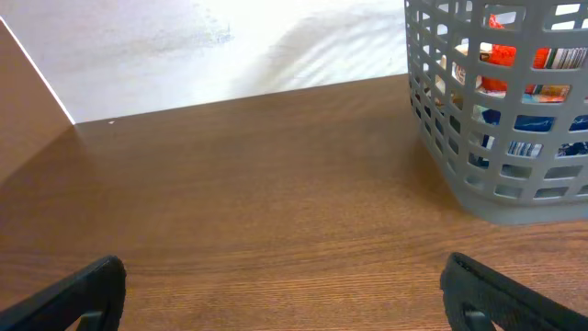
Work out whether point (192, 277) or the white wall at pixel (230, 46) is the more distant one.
the white wall at pixel (230, 46)
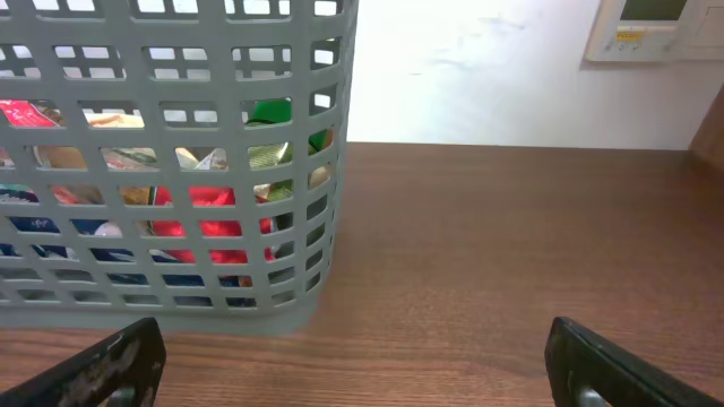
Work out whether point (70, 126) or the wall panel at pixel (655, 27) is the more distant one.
the wall panel at pixel (655, 27)
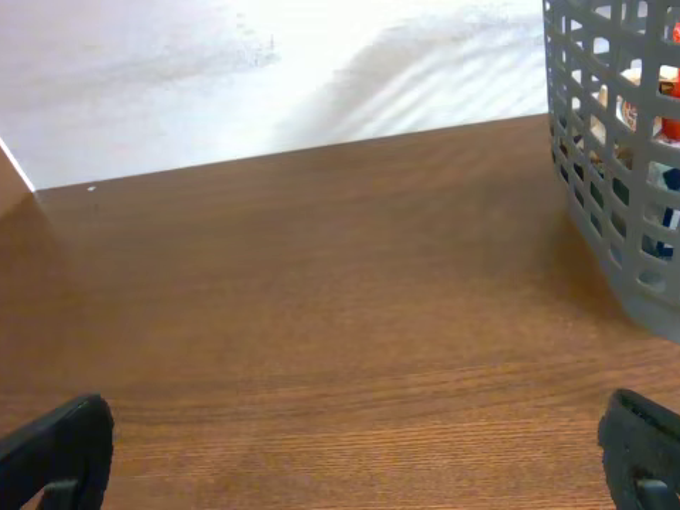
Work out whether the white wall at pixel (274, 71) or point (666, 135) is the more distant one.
the white wall at pixel (274, 71)
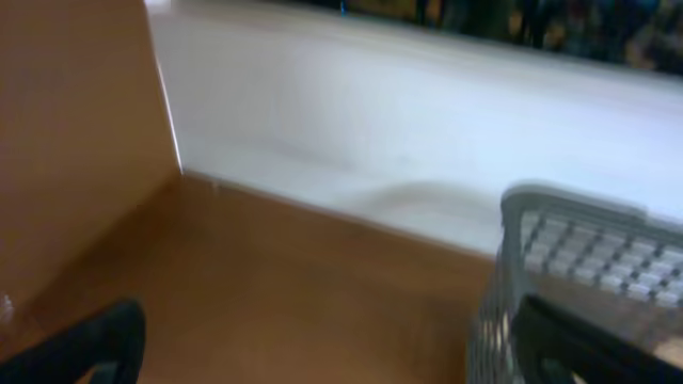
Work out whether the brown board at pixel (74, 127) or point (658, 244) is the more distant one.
the brown board at pixel (74, 127)
